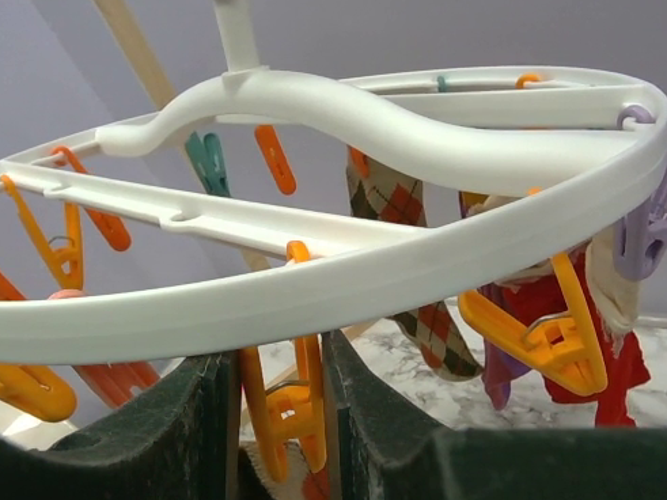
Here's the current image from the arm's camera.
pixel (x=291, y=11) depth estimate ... 55.1 centimetres
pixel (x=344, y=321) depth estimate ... 11.3 centimetres
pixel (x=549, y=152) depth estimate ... 15.9 centimetres
